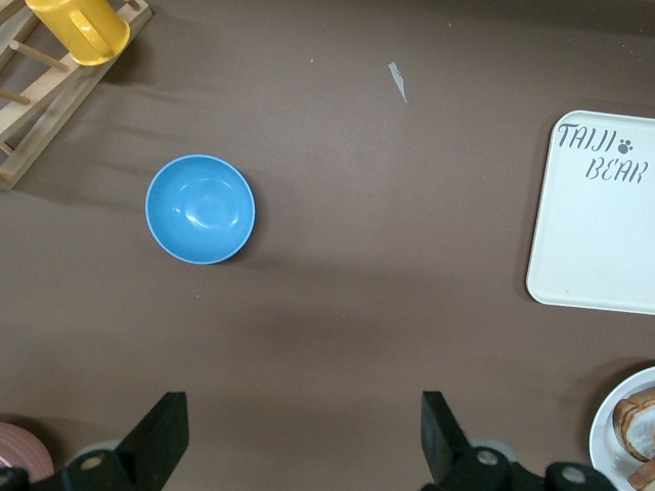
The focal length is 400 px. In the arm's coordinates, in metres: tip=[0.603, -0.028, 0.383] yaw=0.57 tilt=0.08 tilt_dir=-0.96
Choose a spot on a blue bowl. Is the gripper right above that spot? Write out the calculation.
Blue bowl: at (199, 198)
Spot straight below the gripper: (322, 248)
Offset right in the picture ~ -0.161 m
Offset up in the picture ~ 0.073 m
Picture right, in the arm's axes = (cos(yaw), sin(yaw)) = (cos(0.57), sin(0.57)) = (0.842, 0.540)
Picture up, in the arm's axes = (-sin(yaw), cos(yaw)) = (-0.540, 0.842)
Move = offset right * picture right + offset up * picture up = -0.161 * (0.842, 0.540) + 0.073 * (-0.540, 0.842) = (-0.175, -0.025) m
Goal = tip + move = (0.603, -0.028) + (-0.175, -0.025) = (0.428, -0.053) m
Distance to move = sqrt((-0.175)**2 + (-0.025)**2) = 0.177 m
Lined up (within 0.02 m)? 0.177 >= 0.02, so no
